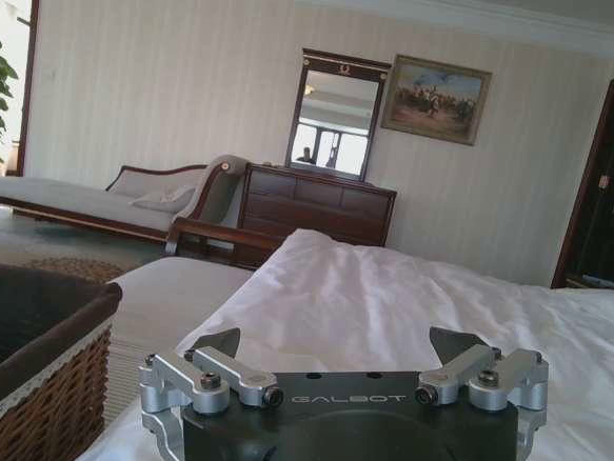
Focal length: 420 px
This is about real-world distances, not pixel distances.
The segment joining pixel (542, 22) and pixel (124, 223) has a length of 3.65 m.
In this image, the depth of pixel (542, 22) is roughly 3.37 m.
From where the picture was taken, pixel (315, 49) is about 3.51 m away.
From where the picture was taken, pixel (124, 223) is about 3.02 m away.
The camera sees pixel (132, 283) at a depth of 1.29 m.
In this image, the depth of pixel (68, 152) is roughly 3.72 m.
